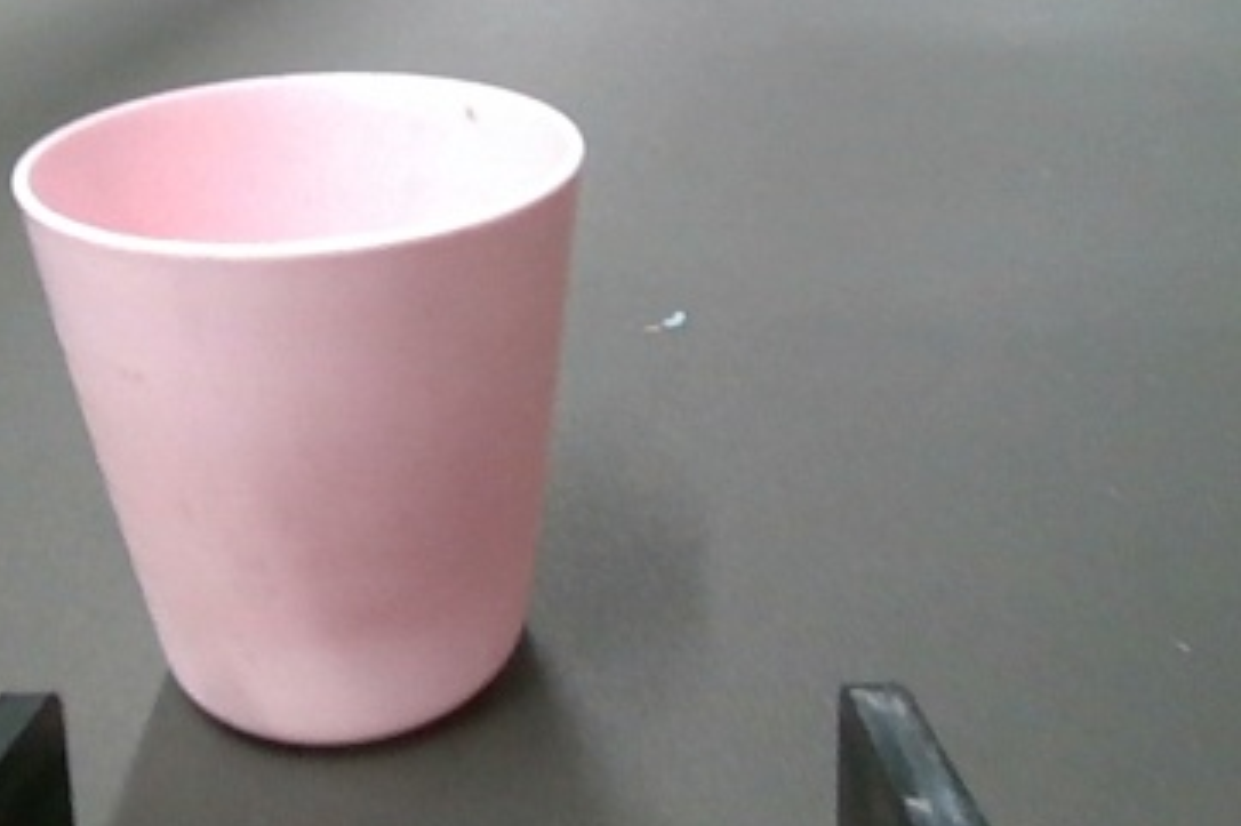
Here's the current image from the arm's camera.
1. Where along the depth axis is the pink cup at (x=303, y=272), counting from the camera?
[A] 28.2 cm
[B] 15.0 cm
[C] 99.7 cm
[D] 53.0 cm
[B]
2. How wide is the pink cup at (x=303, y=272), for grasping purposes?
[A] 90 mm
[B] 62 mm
[B]
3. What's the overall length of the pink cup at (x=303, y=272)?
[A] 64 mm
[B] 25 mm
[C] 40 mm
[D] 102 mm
[D]
